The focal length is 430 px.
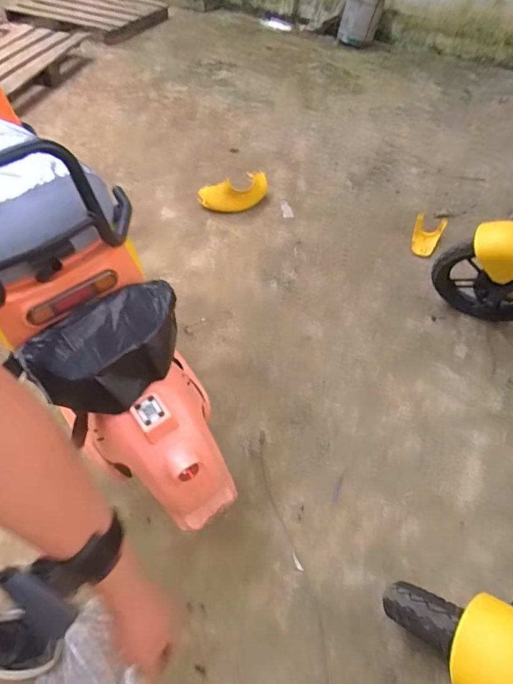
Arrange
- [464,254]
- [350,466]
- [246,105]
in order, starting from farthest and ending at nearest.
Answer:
[246,105] > [464,254] > [350,466]

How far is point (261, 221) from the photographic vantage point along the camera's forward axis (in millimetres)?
1811

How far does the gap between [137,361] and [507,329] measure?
1279 millimetres

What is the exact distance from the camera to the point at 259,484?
1.093m

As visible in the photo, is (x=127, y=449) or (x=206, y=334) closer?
(x=127, y=449)

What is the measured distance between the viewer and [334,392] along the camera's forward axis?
1.301m

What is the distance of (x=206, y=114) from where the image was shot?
238.2 cm

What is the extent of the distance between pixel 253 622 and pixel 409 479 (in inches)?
20.38

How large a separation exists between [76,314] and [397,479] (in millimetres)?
888

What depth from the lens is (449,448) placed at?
119.2 centimetres

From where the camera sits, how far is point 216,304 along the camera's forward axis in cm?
150.3

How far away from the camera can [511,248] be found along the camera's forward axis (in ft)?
3.898

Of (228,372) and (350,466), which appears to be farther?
(228,372)

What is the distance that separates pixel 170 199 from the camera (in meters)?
1.860

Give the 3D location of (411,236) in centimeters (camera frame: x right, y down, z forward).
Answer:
(63.5, -43.3, 177.8)

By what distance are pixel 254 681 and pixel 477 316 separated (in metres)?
1.249

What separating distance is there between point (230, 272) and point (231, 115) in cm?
132.6

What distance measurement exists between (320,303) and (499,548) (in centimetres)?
87.3

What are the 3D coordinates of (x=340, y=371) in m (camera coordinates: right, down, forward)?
(0.261, 0.092, 1.349)

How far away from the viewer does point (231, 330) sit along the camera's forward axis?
1402mm

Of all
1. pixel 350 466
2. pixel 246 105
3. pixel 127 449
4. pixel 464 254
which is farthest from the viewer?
pixel 246 105

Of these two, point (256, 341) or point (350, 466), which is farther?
point (256, 341)

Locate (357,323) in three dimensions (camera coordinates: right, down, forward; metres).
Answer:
(0.343, -0.065, 1.476)
